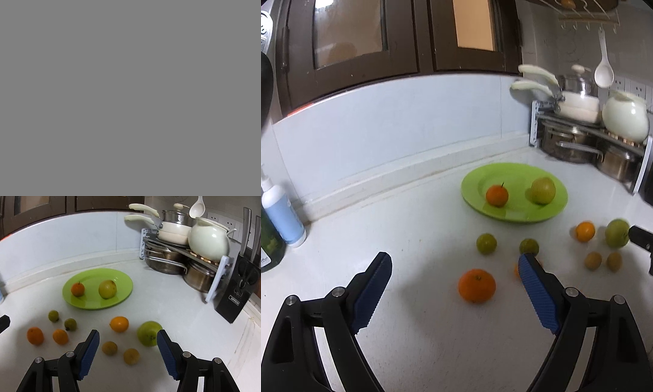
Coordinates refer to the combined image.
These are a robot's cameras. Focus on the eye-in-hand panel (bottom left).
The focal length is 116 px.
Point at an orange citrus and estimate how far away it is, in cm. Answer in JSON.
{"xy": [119, 324], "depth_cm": 22.4}
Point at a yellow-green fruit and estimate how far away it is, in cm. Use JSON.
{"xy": [107, 289], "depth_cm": 28.8}
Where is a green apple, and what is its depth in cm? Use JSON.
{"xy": [148, 333], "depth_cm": 19.3}
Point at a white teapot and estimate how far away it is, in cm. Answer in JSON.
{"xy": [209, 240], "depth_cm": 23.9}
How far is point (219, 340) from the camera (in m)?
0.21
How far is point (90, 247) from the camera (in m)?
0.45
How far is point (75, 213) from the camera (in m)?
0.36
